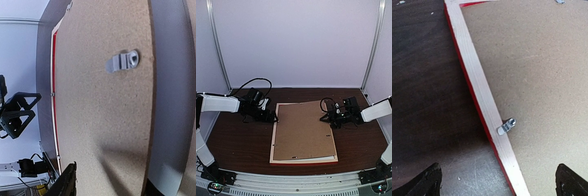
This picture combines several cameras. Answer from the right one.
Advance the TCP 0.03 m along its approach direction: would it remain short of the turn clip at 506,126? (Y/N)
Y
